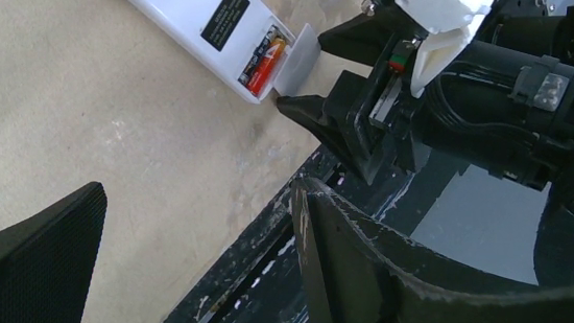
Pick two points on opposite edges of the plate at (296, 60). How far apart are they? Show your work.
Actual size ≈ 4.8 cm
Edge pixels: (281, 94), (315, 33)
Apparent size = √((315 - 281)² + (94 - 33)²) = 70 px
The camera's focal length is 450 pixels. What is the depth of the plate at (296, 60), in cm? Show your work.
Depth = focal length × actual size / apparent size = 450 × 4.8 / 70 = 30.9 cm
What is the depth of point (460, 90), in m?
0.201
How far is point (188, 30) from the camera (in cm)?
25.5
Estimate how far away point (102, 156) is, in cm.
25.7
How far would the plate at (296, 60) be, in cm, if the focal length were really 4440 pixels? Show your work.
Depth = focal length × actual size / apparent size = 4440 × 4.8 / 70 = 304.5 cm
